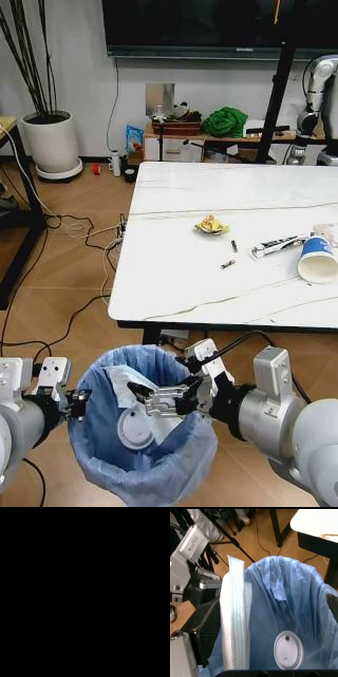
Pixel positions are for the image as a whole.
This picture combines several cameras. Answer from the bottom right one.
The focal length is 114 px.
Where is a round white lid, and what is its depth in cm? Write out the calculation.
Position in the image: (288, 645)
Opposite edges: (274, 650), (303, 650)
Apparent size = 303 - 274 = 29 px
Real size ≈ 8.0 cm
Distance = focal length · real size / apparent size = 114 · 8.0 / 29 = 31.4 cm
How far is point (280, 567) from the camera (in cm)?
22.5
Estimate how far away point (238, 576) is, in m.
0.110
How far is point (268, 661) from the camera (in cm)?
32.1
